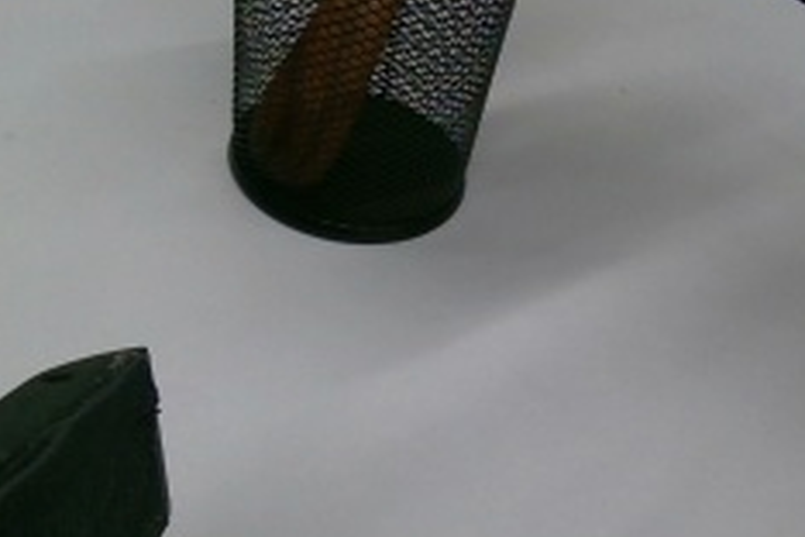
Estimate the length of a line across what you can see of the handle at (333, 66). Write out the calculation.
True size ≈ 2.2 cm
Opposite edges: (293, 46), (367, 83)
Size in the image = √((367 - 293)² + (83 - 46)²) = 83 px
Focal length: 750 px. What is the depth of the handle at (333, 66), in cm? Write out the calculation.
Depth = focal length · true size / size in the image = 750 · 2.2 / 83 = 19.9 cm
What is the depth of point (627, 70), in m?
0.368
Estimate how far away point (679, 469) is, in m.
0.215
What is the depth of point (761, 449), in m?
0.228
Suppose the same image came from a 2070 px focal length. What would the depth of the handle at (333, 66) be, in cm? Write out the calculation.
Depth = focal length · true size / size in the image = 2070 · 2.2 / 83 = 54.9 cm
